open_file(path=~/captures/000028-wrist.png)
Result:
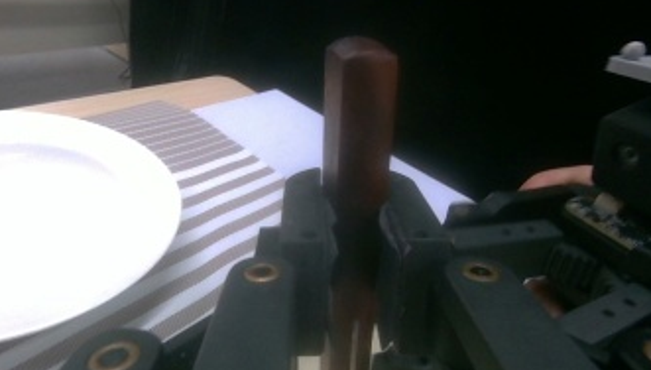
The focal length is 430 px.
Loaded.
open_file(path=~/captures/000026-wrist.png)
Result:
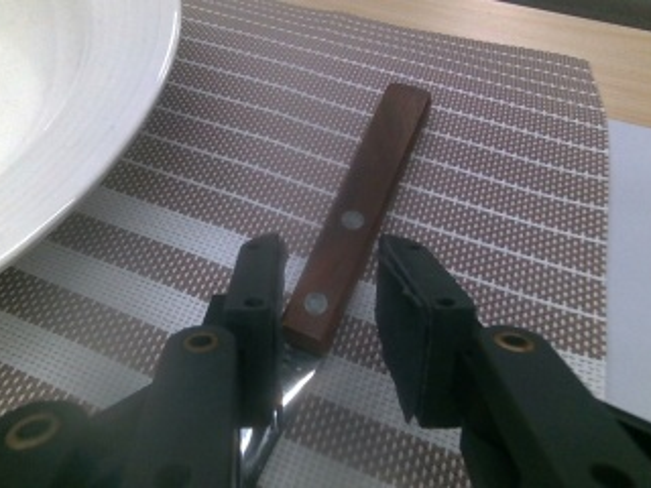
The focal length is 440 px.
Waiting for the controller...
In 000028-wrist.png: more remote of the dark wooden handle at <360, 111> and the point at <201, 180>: The point at <201, 180>.
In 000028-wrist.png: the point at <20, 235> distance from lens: 27.2 centimetres.
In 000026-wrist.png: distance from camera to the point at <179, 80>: 15.9 centimetres.
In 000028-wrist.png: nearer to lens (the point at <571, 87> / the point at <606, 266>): The point at <606, 266>.
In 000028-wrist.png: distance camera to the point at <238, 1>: 115.4 centimetres.
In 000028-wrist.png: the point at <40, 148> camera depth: 31.7 centimetres.
